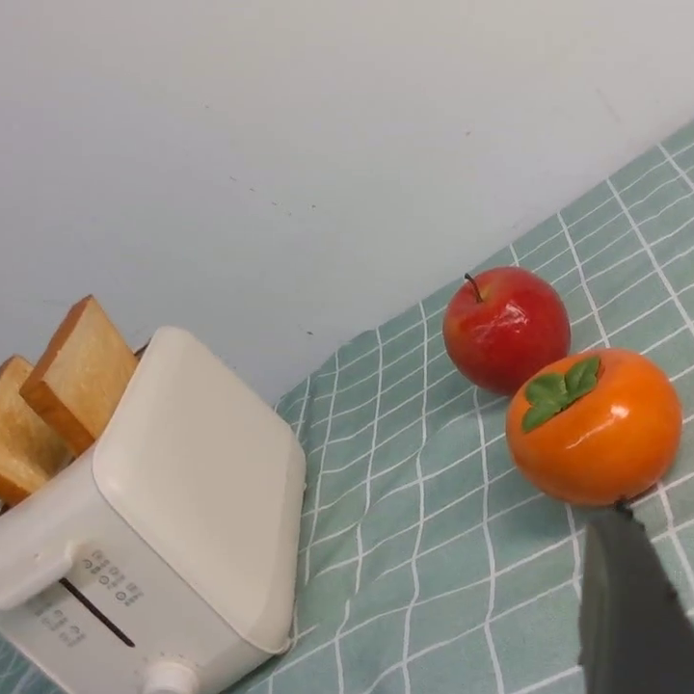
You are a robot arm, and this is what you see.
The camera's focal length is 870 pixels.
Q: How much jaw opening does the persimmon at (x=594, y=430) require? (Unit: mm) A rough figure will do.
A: roughly 81 millimetres
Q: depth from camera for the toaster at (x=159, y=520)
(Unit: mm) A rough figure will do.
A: roughly 468 millimetres
